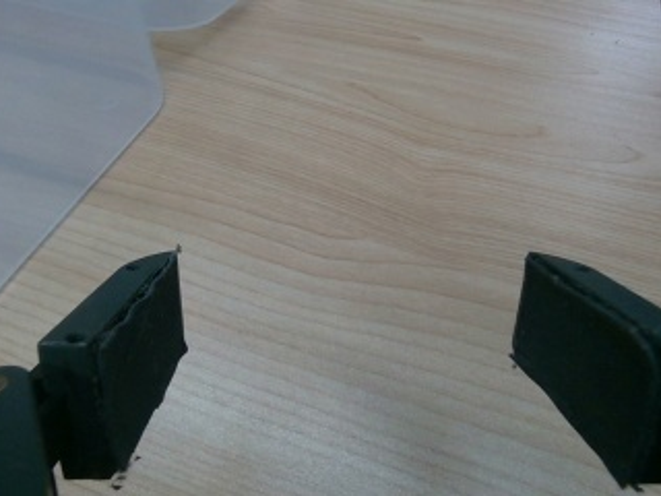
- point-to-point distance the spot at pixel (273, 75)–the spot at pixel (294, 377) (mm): 165
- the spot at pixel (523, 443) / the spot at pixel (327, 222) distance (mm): 100
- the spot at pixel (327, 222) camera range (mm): 180
